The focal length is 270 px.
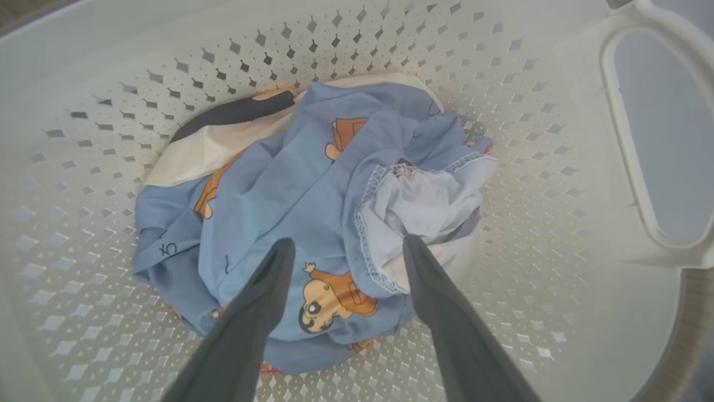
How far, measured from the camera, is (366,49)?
6.01 inches

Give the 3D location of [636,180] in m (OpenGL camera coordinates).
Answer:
(0.116, 0.006, -0.108)

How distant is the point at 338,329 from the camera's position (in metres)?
0.16

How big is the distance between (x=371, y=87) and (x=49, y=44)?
143 millimetres

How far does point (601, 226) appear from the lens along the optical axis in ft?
0.42

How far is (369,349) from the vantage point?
20.7 cm

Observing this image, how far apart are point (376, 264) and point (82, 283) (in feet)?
0.53

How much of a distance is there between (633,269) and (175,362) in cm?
27.0

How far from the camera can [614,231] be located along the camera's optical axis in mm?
123

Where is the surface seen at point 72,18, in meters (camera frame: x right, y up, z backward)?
(-0.094, 0.059, -0.086)

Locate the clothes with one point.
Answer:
[290,183]

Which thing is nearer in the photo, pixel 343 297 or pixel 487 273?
pixel 343 297

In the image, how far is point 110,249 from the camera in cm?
16.7

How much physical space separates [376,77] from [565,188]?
0.12 meters

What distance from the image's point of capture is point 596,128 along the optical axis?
0.12 meters

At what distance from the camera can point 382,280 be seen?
0.14 m

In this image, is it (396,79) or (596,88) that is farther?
(396,79)
